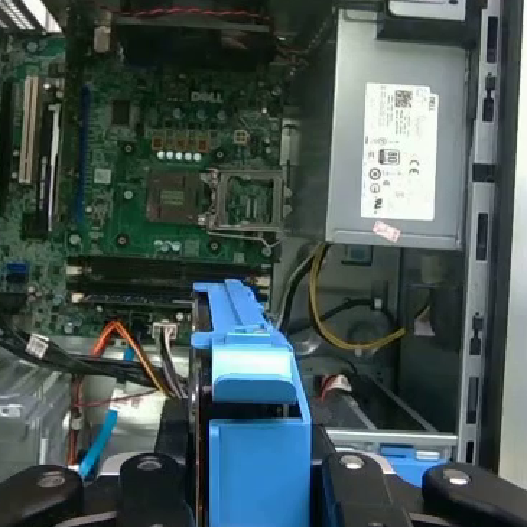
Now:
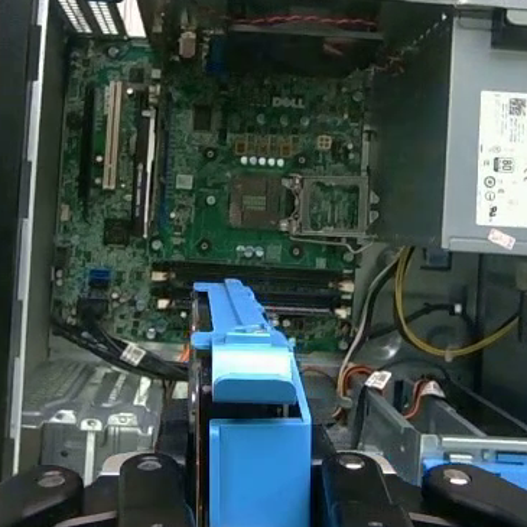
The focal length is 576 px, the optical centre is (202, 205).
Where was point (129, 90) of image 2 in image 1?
[46, 85]
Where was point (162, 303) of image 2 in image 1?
[76, 298]
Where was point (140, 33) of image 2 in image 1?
[56, 29]
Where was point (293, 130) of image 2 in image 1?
[212, 125]
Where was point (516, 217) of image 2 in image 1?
[401, 209]
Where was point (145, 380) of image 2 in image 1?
[55, 374]
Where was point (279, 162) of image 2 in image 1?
[196, 156]
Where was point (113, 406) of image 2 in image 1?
[9, 398]
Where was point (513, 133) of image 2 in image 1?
[398, 125]
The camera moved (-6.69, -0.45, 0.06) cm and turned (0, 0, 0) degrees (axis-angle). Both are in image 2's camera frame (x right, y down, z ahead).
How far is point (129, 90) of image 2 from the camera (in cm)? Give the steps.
Match in image 1: (46, 85)
Lens distortion: small
Corrected for the turn = (46, 85) rotated by (0, 0, 0) degrees = (46, 85)
Shift in x = 46 - 129 = -83 px
Pixels from centre = 46 - 202 = -156 px
Depth = (focal length × move right - pixels from centre × move ahead) / shift = (576 × (-6.69) - (-156) × 0.06) / (-83) = (-3853.44 - (-9.36)) / (-83) = -3844.08 / (-83) = 46.3 cm
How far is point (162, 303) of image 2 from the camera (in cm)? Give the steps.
Match in image 1: (76, 298)
Lens distortion: small
Corrected for the turn = (76, 298) rotated by (0, 0, 0) degrees = (76, 298)
Shift in x = 76 - 162 = -86 px
Pixels from centre = 76 - 202 = -126 px
Depth = (focal length × move right - pixels from centre × move ahead) / shift = (576 × (-6.69) - (-126) × 0.06) / (-86) = (-3853.44 - (-7.56)) / (-86) = -3845.88 / (-86) = 44.7 cm
